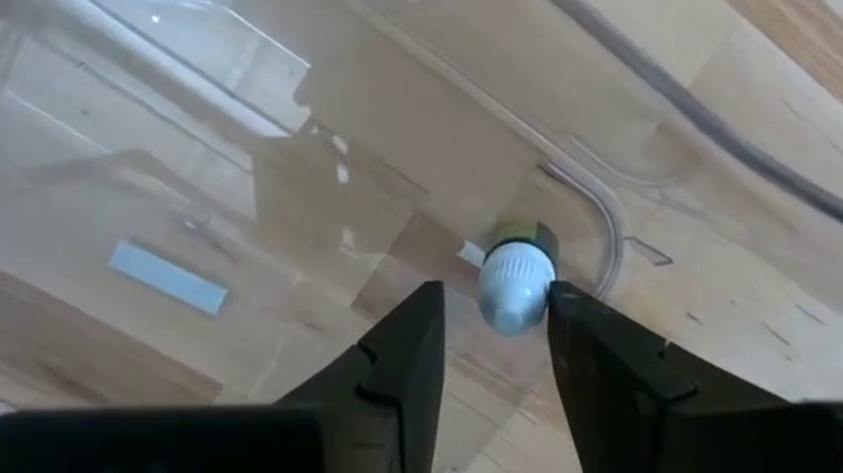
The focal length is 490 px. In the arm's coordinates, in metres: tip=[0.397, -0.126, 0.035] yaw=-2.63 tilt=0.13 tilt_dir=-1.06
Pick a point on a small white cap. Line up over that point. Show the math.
Small white cap: pixel (518, 266)
Spot straight below the gripper: (501, 298)
Offset right in the image ~ 0.004 m
Offset up in the image ~ 0.006 m
Image right, in the arm's axes = (cos(yaw), sin(yaw)) = (cos(-2.63), sin(-2.63)) = (-0.872, -0.490)
Image up, in the arm's axes = (-sin(yaw), cos(yaw)) = (0.490, -0.872)
Move = offset right * image right + offset up * image up = 0.004 * (-0.872, -0.490) + 0.006 * (0.490, -0.872) = (-0.001, -0.007) m
Goal = tip + move = (0.397, -0.126) + (-0.001, -0.007) = (0.396, -0.133) m
Length of the move = sqrt((-0.001)**2 + (-0.007)**2) = 0.007 m
Lined up before moving (within 0.02 m)? 0.007 < 0.02, so yes
